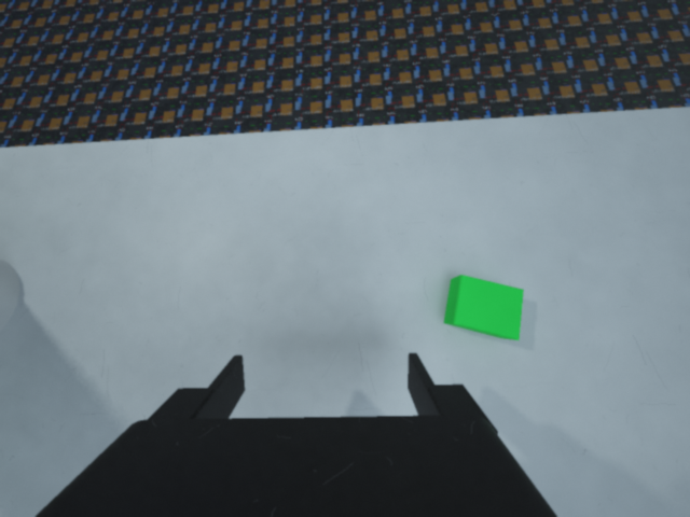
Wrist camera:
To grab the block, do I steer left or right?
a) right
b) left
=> a)
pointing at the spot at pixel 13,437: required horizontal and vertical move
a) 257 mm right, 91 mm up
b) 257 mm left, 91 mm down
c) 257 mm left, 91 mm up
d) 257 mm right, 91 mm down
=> b)
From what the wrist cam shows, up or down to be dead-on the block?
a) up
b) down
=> a)
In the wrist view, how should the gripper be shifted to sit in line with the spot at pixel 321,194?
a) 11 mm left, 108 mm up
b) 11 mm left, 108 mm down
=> a)
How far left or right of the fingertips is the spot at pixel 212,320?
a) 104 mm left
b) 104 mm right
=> a)
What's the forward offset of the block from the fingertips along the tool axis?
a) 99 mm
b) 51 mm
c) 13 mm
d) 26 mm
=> b)
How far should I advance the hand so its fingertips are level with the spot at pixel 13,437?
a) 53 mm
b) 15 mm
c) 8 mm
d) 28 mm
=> a)
